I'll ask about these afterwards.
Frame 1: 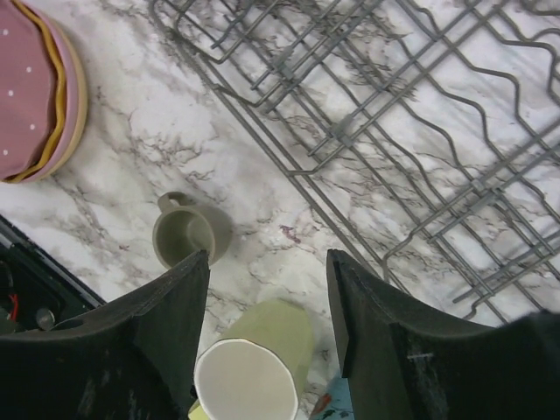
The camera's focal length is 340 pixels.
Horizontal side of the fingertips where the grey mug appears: left
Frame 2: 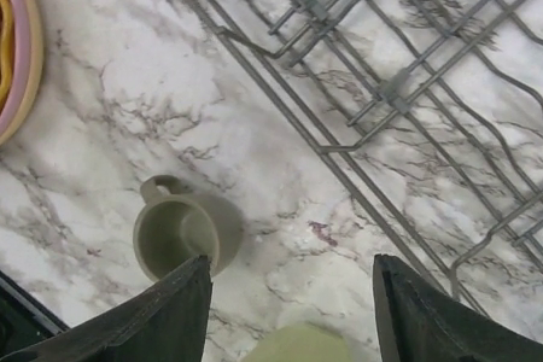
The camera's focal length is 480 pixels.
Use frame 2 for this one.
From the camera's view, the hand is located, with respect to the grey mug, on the right.
